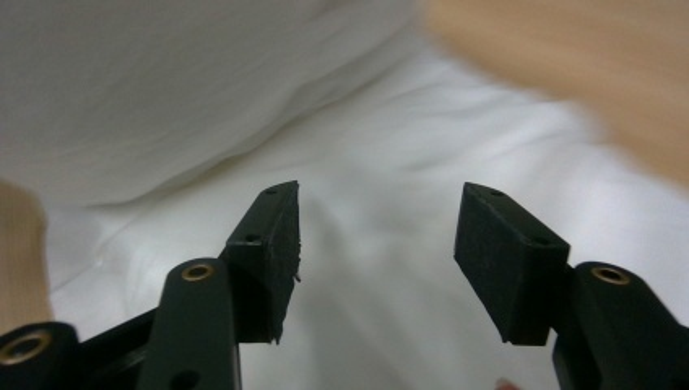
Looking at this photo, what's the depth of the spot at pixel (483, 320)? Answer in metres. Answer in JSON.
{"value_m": 0.140}

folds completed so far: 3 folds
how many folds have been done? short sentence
3 folds have been completed so far.

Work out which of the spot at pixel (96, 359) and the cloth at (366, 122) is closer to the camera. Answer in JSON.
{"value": "spot at pixel (96, 359)"}

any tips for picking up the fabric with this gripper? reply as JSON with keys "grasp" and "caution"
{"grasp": "pinch a raised fold between the two jaws", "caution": "close gently and lift slowly so it doesn't snag or slip"}

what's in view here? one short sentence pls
A white cloth, some light wood-coloured surface at the edges, two black gripper jaws and a small bit of something pinkish at the bottom.

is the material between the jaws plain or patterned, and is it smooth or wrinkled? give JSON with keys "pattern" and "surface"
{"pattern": "plain", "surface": "wrinkled"}

